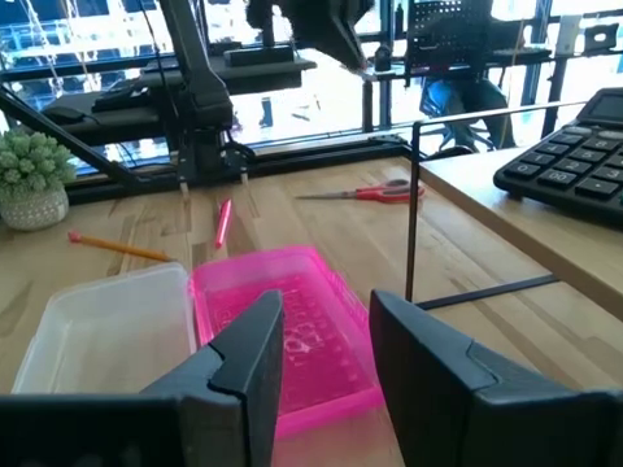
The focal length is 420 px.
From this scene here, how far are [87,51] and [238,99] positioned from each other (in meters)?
2.254

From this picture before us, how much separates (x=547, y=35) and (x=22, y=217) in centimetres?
342.0

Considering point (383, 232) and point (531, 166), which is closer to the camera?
point (531, 166)

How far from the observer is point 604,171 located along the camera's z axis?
25.0cm

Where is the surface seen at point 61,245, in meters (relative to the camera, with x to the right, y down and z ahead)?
(-0.354, 0.017, 0.572)

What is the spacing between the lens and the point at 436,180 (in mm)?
321

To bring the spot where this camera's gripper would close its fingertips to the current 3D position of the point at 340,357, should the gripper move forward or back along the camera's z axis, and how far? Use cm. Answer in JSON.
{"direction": "forward", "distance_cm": 24.4}

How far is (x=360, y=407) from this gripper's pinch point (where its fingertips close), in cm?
20.4

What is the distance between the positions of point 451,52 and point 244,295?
9.126 feet

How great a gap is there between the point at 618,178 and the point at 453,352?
9.16 inches

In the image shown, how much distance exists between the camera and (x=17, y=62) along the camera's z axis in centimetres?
269.5

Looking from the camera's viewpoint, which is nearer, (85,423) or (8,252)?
(85,423)

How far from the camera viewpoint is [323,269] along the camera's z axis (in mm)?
433

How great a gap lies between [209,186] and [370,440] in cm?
56.1

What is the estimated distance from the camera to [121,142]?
107.1 centimetres

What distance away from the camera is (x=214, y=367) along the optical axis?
0.211ft

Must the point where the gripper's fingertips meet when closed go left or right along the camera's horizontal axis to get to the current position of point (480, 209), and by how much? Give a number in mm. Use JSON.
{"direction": "right", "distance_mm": 102}

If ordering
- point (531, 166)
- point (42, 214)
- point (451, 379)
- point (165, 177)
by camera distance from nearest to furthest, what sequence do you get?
point (451, 379), point (531, 166), point (42, 214), point (165, 177)

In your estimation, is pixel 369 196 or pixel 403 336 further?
pixel 369 196

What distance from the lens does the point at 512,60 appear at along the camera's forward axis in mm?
2885

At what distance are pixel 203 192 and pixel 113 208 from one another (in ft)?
0.493

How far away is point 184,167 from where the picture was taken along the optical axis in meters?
0.743

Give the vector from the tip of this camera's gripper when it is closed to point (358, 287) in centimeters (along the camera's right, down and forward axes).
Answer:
(4.5, 3.8, 33.9)

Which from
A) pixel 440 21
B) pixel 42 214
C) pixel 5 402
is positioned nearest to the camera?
pixel 5 402

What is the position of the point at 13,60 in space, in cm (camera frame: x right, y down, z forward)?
(-200.5, -116.6, 269.2)

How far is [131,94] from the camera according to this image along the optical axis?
1.146 m

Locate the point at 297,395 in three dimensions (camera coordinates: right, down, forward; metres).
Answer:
(-0.011, 0.124, 0.321)
